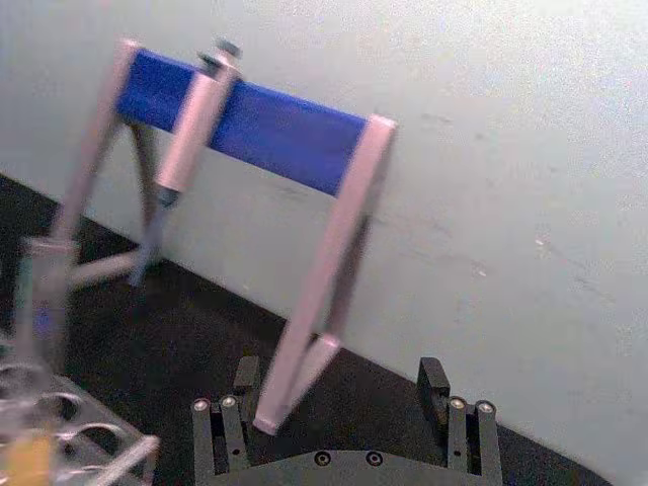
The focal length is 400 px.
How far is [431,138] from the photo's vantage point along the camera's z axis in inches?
15.81

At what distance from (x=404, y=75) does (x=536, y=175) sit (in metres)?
0.16

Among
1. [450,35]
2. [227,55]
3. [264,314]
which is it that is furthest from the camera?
[264,314]

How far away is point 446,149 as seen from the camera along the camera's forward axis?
399mm

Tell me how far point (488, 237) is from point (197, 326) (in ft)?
1.08

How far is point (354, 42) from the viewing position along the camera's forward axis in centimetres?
41.4

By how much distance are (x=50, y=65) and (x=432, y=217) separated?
0.60m

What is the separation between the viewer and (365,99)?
42.2 cm

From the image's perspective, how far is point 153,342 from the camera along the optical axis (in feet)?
1.34

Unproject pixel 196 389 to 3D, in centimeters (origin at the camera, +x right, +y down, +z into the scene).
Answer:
(-11.6, 13.6, 36.9)

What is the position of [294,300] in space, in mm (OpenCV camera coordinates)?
(-35, 73, 515)

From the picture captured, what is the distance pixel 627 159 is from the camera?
345mm

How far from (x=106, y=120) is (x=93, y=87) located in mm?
226

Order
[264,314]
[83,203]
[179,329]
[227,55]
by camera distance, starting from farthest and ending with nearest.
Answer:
[264,314] > [179,329] > [83,203] > [227,55]

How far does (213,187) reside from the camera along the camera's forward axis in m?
0.52

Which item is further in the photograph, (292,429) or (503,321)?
(503,321)

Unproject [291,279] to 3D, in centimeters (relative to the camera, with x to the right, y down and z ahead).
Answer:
(-3.9, 4.7, 51.0)

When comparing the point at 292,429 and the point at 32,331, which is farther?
the point at 292,429

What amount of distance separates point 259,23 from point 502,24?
0.845 feet

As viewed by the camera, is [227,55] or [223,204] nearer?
[227,55]

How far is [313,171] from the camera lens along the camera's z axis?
0.33 metres

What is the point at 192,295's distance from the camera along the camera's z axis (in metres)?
0.51

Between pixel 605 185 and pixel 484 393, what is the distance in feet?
0.80
